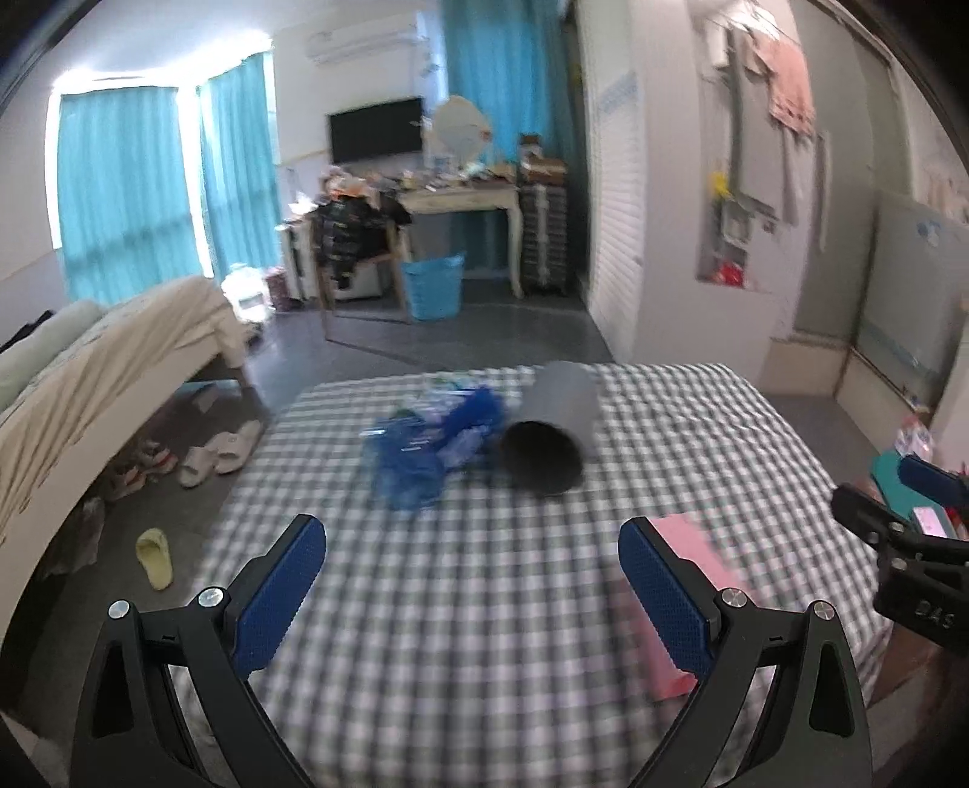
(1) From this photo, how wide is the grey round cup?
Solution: 0.060 metres.
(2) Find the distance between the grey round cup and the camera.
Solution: 0.299 metres.
